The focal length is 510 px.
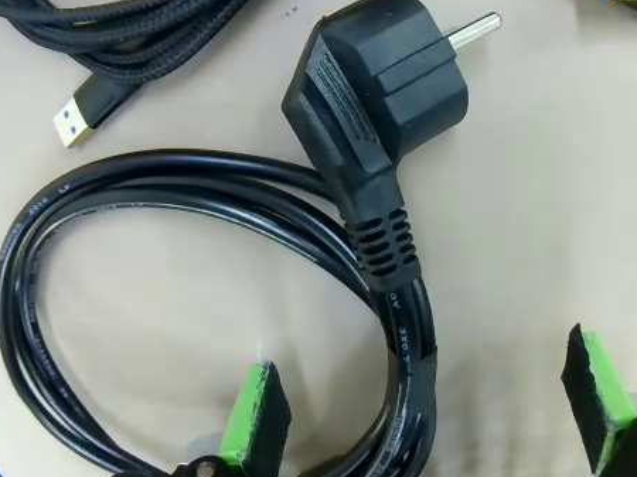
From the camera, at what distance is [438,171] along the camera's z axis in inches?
5.64

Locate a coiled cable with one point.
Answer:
(382, 251)

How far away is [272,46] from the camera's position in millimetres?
136

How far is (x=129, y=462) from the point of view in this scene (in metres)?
0.184

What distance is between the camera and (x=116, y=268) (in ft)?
0.561

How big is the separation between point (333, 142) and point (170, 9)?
0.057 m

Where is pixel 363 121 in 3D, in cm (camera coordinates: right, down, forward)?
(0.9, -2.5, 10.7)

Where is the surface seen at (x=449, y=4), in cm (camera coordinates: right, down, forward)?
(3.4, -6.3, 12.5)

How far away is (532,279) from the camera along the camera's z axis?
151 mm

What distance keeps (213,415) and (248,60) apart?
13.2 centimetres

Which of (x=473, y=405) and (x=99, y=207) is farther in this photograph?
(x=473, y=405)

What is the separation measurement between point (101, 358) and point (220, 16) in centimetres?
13.8

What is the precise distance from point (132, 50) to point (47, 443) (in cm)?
19.6

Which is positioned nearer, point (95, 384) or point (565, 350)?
point (565, 350)

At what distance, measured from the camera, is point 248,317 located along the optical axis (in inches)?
6.72

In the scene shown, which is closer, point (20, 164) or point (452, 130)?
point (452, 130)

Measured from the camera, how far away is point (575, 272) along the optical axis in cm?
14.8

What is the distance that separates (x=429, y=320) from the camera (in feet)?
0.436
